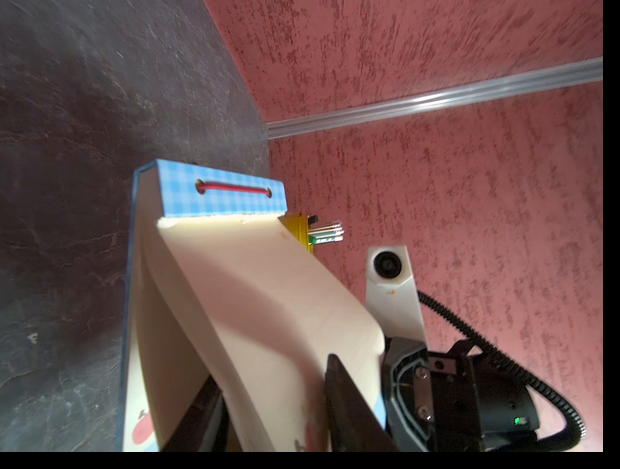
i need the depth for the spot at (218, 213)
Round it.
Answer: 11 cm
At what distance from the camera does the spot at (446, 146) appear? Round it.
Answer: 75 cm
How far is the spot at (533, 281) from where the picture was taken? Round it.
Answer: 67 cm
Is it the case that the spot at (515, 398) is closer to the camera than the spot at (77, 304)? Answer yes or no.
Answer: no
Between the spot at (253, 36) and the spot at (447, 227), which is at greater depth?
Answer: the spot at (447, 227)
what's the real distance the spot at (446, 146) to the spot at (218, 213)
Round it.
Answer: 80 cm
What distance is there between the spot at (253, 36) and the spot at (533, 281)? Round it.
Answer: 83 cm
